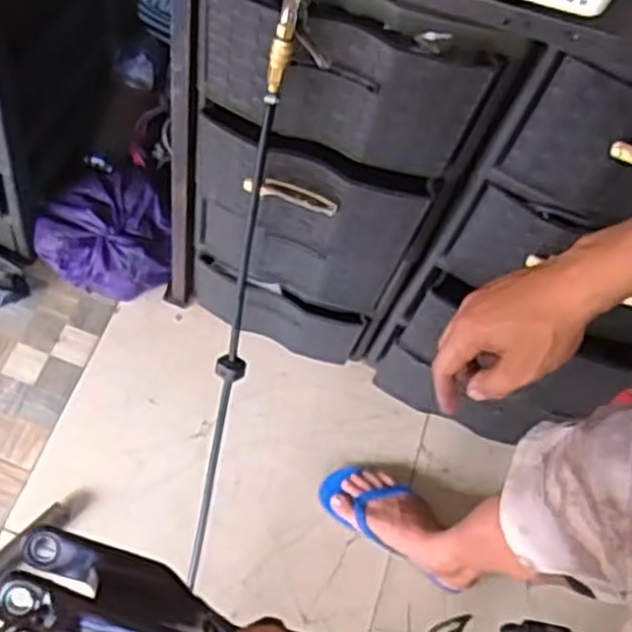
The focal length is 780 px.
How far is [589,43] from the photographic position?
685 mm

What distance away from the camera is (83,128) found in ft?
4.548

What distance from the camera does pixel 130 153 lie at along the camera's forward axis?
144.8cm

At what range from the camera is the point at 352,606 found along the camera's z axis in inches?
50.91

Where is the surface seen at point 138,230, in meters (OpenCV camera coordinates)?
(-0.326, -0.156, 1.384)

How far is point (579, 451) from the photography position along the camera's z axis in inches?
29.53

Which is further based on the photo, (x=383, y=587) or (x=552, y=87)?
(x=383, y=587)

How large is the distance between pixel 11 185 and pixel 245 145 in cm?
51.0

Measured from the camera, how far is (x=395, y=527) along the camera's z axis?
1.292 meters

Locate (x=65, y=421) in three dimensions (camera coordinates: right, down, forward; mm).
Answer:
(-435, 181, 1322)

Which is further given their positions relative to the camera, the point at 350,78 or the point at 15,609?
the point at 350,78

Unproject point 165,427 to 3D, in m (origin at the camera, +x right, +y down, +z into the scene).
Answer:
(-0.264, 0.191, 1.353)

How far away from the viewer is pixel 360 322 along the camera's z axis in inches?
50.72

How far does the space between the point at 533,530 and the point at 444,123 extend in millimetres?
424

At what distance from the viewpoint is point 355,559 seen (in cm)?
130.9

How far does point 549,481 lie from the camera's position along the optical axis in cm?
78.5

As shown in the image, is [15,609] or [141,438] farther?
[141,438]

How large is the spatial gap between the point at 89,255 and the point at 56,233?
7.4 cm

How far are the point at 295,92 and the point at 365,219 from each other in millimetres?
207

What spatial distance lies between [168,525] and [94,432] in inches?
7.85

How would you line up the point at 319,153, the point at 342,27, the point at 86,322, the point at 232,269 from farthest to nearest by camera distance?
the point at 86,322 → the point at 232,269 → the point at 319,153 → the point at 342,27

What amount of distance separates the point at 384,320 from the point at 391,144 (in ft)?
1.582

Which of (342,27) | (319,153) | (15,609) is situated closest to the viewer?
(15,609)
